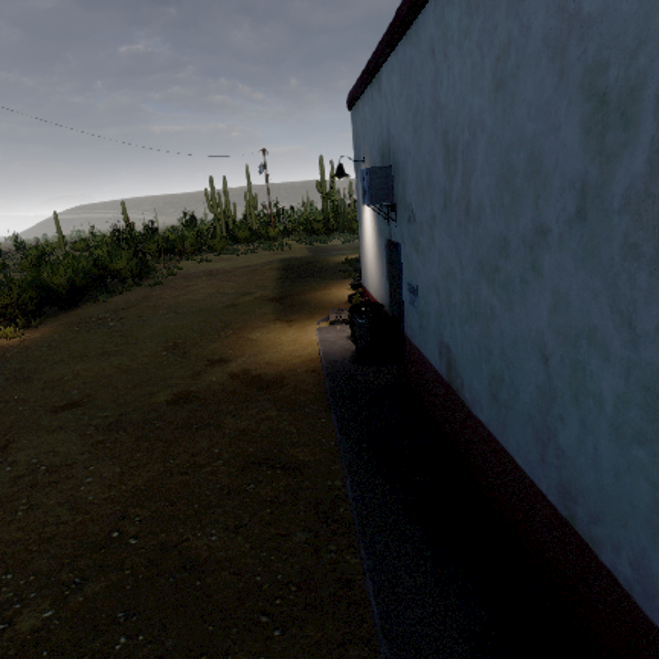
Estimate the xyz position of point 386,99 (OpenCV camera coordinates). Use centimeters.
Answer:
(86, -346, 751)

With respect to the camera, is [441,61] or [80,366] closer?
[441,61]

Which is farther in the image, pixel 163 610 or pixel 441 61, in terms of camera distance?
pixel 441 61

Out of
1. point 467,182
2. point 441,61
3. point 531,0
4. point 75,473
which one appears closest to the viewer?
point 531,0

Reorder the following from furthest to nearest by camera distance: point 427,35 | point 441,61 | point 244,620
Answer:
point 427,35 → point 441,61 → point 244,620

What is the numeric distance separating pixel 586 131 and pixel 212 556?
4318 mm

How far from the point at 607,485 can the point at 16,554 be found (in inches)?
198

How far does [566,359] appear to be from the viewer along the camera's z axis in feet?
10.1

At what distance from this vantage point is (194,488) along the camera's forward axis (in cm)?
546

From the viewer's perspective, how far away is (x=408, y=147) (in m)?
6.50

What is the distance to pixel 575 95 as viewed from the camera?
274 centimetres

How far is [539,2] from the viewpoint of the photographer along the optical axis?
3.03 m

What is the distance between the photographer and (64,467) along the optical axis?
6088 mm

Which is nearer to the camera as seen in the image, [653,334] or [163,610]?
[653,334]

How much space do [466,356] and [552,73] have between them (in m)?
2.71

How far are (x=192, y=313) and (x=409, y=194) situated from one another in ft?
30.8

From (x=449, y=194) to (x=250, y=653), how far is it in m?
4.39

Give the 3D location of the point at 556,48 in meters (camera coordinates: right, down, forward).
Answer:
(1.31, -1.63, 2.89)

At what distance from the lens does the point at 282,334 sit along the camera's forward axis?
1133cm

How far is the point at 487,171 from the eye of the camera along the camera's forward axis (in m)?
4.03

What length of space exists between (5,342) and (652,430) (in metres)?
16.0

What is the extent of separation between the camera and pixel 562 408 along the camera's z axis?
3.18 meters

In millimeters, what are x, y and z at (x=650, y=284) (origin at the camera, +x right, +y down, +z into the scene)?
(1494, -205, 2289)
